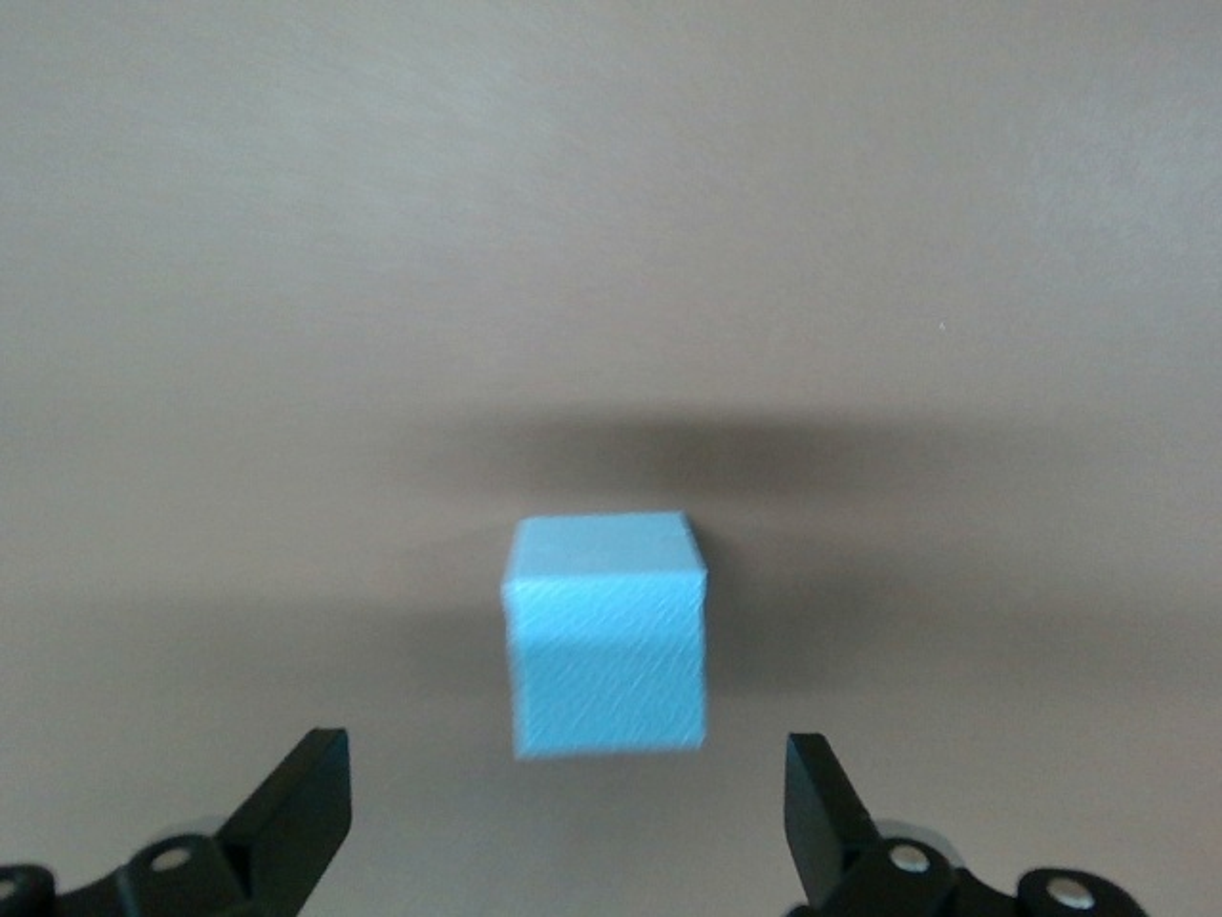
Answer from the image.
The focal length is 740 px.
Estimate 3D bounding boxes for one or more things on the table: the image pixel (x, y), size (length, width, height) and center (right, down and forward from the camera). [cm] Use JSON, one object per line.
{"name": "blue cube", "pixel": [604, 614], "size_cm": [5.9, 5.6, 8.2], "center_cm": [-0.3, 5.2, 25.8]}

